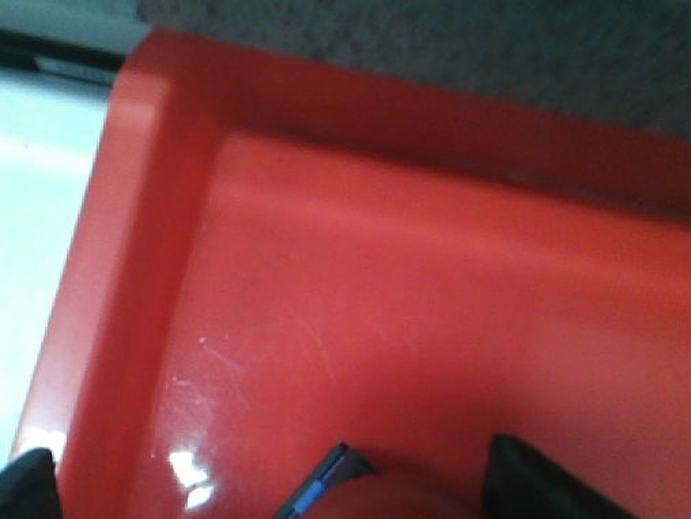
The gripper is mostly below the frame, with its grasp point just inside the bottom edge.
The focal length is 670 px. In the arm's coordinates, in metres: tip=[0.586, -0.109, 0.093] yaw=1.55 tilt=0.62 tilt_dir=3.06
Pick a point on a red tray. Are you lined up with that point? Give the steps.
Red tray: at (323, 255)
Spot straight below the gripper: (276, 494)
Error right in the picture ≈ 0.016 m
Error up in the picture ≈ 0.064 m
Picture right, in the arm's axes = (cos(yaw), sin(yaw)) = (cos(1.55), sin(1.55)) = (0.021, 1.000)
Picture up, in the arm's axes = (-sin(yaw), cos(yaw)) = (-1.000, 0.021)
Move = error right × picture right + error up × picture up = 0.016 × (0.021, 1.000) + 0.064 × (-1.000, 0.021) = (-0.064, 0.017) m
New position = tip + move = (0.586, -0.109) + (-0.064, 0.017) = (0.522, -0.092) m
Distance to move = √((-0.064)² + 0.017²) = 0.066 m
Lined up (within 0.02 m)? 0.066 ≥ 0.02, so no
